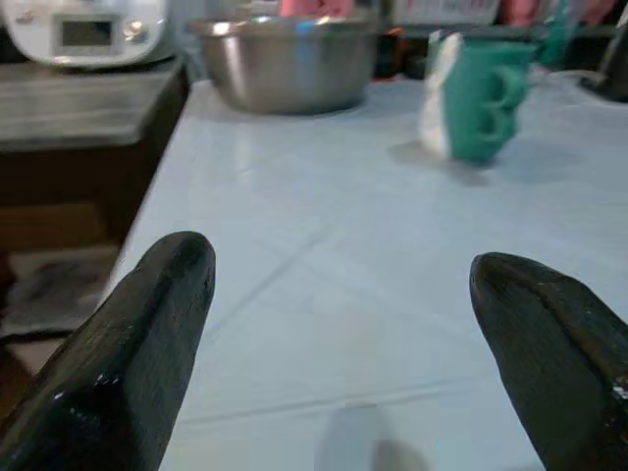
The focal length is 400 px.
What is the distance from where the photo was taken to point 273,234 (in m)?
0.255

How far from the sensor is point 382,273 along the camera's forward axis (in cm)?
22.1

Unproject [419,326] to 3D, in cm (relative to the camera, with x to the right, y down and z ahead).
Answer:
(4.7, 4.3, 18.6)

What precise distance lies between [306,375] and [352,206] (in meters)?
0.151

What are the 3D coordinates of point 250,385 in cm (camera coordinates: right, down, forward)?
(-2.7, 6.0, 15.8)

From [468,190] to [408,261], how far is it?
116 millimetres

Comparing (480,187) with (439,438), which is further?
(480,187)

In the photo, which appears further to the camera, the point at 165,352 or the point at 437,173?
the point at 437,173

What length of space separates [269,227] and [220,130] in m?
0.236

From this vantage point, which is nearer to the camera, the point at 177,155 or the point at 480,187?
the point at 480,187

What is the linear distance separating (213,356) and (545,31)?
0.888 metres

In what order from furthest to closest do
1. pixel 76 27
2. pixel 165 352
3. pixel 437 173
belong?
pixel 76 27 > pixel 437 173 > pixel 165 352

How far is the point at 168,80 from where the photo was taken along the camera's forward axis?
701 mm

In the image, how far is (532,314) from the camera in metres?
0.076

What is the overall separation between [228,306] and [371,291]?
0.073 meters

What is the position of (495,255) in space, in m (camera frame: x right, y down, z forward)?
(0.043, 0.005, 0.097)

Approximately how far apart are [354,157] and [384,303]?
0.670 feet

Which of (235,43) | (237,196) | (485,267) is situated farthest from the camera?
(235,43)

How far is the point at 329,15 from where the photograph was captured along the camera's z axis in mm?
695

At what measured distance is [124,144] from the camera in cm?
45.5

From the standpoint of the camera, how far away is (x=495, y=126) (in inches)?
12.75

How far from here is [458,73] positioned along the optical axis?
12.61 inches

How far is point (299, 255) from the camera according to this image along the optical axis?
0.234 metres
